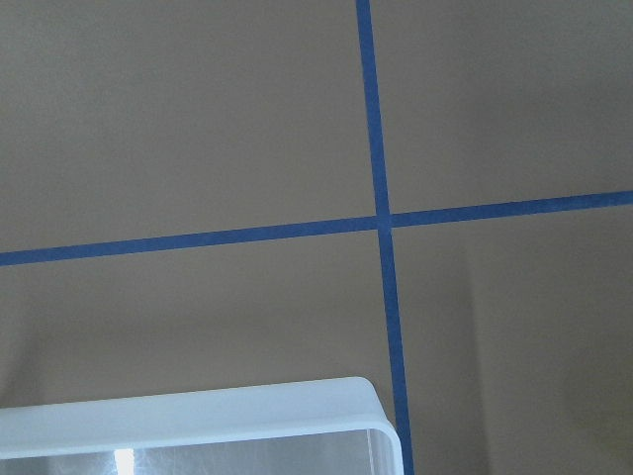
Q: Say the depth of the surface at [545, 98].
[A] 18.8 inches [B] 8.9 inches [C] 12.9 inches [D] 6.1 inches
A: [C]
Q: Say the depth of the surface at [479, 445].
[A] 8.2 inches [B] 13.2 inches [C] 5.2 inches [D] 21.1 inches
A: [B]
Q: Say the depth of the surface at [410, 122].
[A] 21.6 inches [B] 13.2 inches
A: [B]
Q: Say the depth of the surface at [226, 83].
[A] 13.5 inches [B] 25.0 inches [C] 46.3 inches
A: [A]
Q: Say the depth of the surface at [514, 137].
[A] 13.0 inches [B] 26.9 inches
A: [A]
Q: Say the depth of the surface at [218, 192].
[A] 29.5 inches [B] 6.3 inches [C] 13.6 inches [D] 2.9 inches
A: [C]
